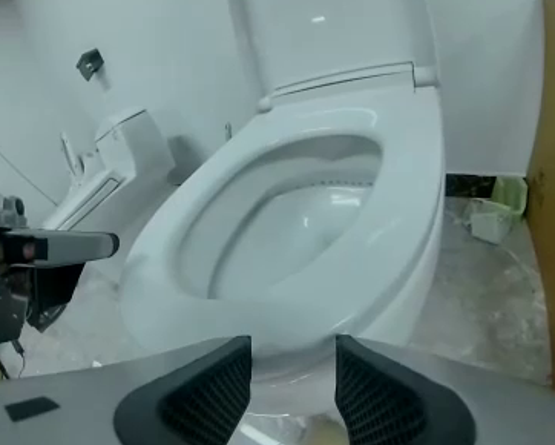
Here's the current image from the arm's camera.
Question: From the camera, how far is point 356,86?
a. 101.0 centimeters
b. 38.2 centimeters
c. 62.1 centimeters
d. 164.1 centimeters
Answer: b. 38.2 centimeters

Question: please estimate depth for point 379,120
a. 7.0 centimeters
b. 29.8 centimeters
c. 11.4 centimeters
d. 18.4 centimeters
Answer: b. 29.8 centimeters

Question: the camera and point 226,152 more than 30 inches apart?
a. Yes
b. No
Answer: b. No

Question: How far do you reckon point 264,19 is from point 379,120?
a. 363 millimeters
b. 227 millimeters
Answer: a. 363 millimeters

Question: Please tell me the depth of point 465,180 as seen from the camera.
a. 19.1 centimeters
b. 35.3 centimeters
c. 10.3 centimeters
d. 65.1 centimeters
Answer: d. 65.1 centimeters

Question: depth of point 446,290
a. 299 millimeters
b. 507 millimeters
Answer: b. 507 millimeters

